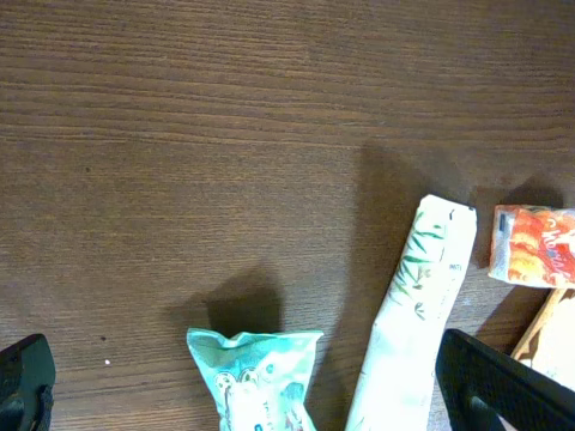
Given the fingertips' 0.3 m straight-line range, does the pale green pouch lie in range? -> Yes
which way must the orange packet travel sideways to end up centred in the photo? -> left
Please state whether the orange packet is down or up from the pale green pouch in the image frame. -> up
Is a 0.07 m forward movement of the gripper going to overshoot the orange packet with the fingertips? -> No
